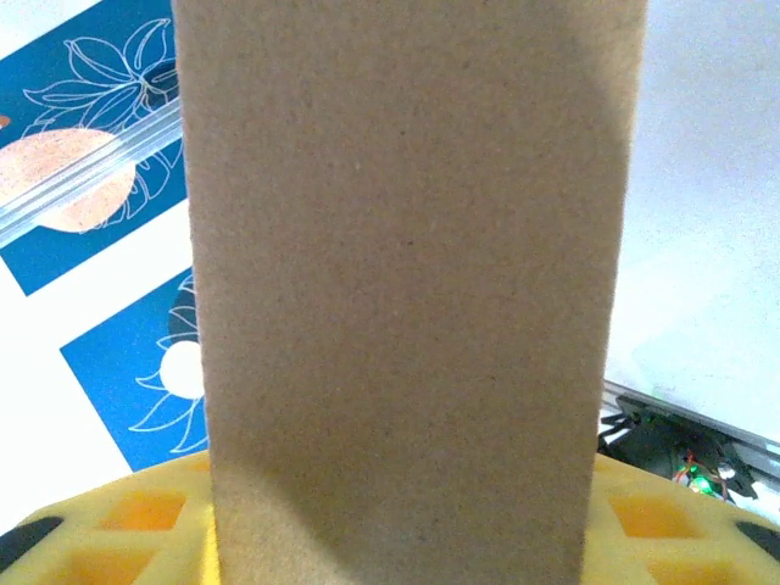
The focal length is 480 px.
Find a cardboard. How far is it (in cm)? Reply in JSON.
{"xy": [407, 165], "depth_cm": 5.2}
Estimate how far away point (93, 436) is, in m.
0.834
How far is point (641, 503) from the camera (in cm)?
6.6
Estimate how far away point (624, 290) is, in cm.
45.3
